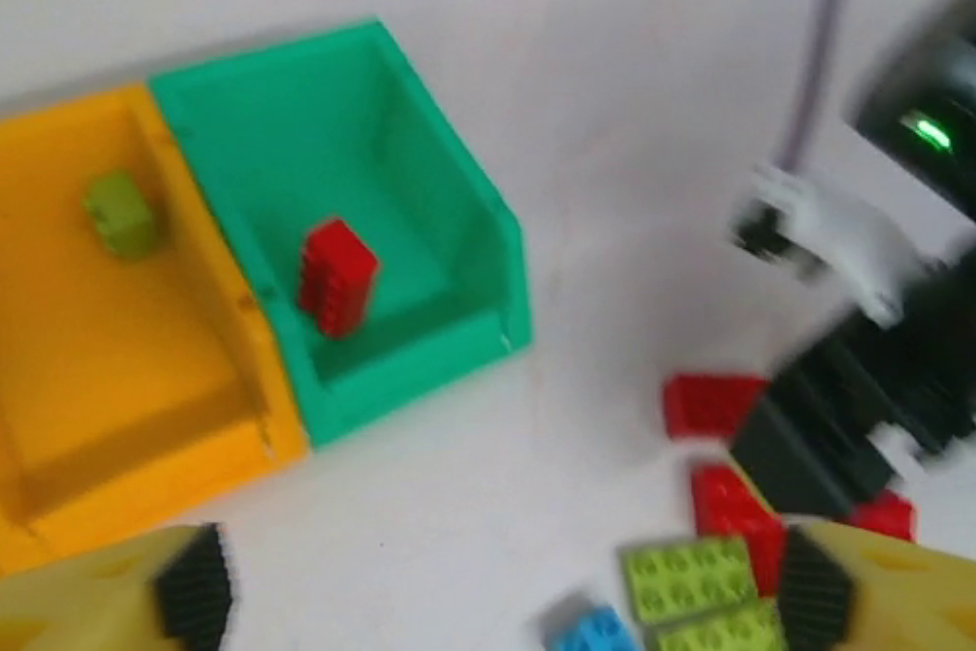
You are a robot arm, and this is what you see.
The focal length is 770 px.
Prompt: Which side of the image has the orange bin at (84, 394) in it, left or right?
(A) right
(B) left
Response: (B)

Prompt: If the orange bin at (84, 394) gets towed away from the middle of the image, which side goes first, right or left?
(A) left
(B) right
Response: (A)

